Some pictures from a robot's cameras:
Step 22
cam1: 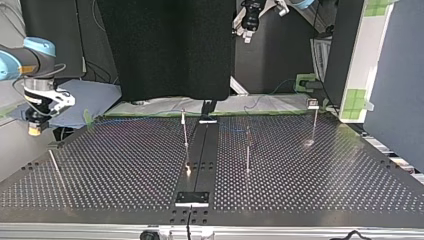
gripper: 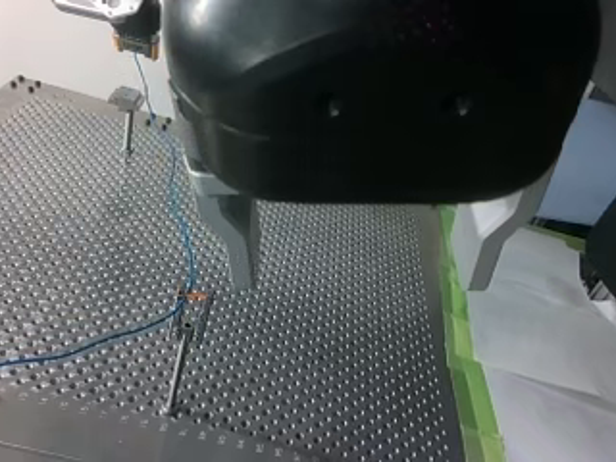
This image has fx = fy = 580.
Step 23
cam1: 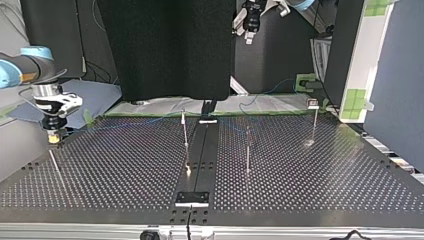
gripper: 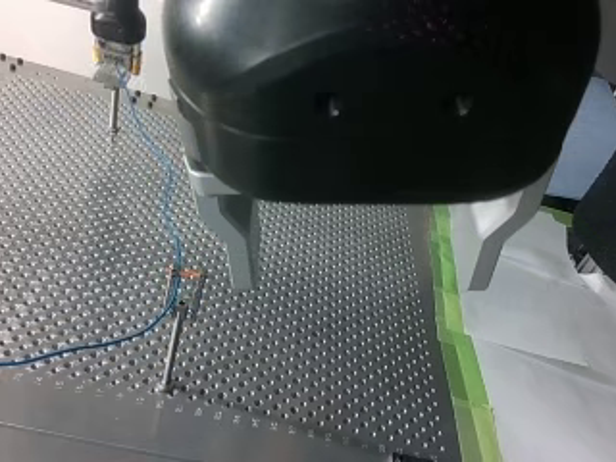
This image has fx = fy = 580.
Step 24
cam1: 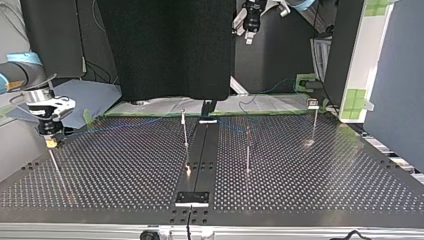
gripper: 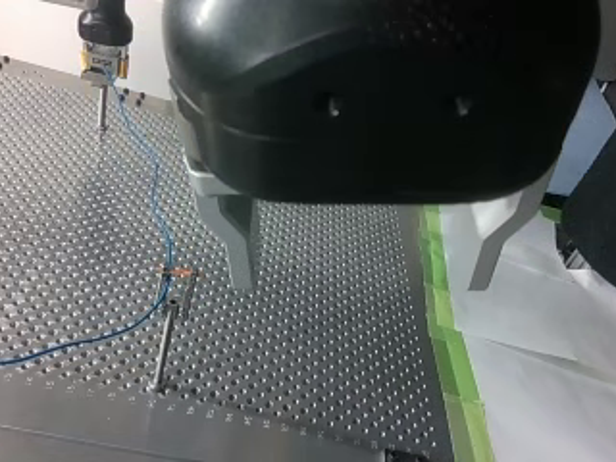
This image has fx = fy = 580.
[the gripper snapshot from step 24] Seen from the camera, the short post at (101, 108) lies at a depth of 958 mm.
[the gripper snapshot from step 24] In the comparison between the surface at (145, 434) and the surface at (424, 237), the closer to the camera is the surface at (145, 434).
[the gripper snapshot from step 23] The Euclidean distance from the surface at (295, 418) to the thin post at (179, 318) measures 173 mm.
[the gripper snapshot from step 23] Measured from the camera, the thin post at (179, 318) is 560 mm away.
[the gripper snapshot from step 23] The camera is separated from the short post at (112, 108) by 962 mm.
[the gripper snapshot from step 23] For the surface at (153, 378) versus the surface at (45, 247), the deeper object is the surface at (45, 247).
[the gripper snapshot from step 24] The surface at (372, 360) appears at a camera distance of 722 mm.
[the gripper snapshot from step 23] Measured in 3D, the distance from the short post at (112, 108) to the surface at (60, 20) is 431 mm.
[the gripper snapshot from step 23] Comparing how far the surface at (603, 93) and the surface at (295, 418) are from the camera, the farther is the surface at (603, 93).
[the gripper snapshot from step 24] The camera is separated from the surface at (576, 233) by 1074 mm.
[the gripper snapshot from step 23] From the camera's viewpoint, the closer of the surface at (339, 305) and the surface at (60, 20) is the surface at (339, 305).
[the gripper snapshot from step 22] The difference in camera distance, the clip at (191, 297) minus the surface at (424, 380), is -211 mm.
